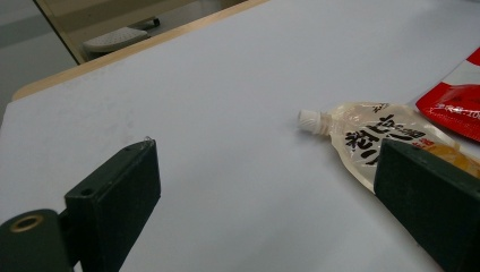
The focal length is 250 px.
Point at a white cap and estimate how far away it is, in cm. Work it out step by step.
Pixel: (314, 120)
Endpoints: (297, 118), (329, 125)
Span in pixels = √((329 - 297)² + (125 - 118)²) = 33 px
Real span ≈ 2.7 cm
Depth = focal length · real span / span in pixels = 250 · 2.7 / 33 = 20.5 cm
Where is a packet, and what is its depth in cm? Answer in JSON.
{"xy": [359, 124], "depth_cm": 21.5}
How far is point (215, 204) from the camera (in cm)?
18.8
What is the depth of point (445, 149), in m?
0.18
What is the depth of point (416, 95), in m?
0.24
